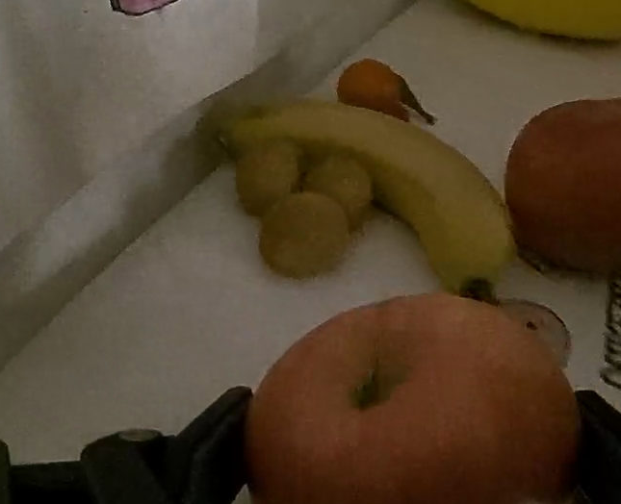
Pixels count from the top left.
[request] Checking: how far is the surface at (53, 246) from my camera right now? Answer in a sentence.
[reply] The distance between the lens and the surface at (53, 246) is 0.222 m.
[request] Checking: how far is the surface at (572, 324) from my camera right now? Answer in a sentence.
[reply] The distance between the lens and the surface at (572, 324) is 0.230 m.
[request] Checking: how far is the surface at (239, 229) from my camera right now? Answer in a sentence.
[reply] The distance between the lens and the surface at (239, 229) is 0.263 m.
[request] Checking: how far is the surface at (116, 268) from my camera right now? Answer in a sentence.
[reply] The distance between the lens and the surface at (116, 268) is 0.238 m.
